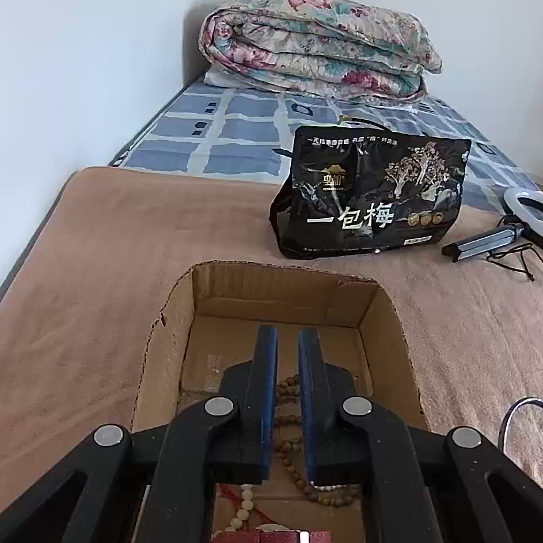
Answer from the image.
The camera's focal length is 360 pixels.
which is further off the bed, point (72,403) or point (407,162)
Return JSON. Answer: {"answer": "point (407,162)"}
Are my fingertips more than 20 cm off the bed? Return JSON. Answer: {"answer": false}
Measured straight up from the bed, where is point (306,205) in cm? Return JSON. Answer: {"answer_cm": 6.9}
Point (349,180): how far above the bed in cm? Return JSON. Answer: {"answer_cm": 9.3}
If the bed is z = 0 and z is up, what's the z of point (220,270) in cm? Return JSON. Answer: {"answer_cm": 5.5}
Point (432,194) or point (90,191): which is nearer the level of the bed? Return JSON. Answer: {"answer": "point (90,191)"}
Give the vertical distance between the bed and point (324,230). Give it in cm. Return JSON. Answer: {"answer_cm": 3.9}
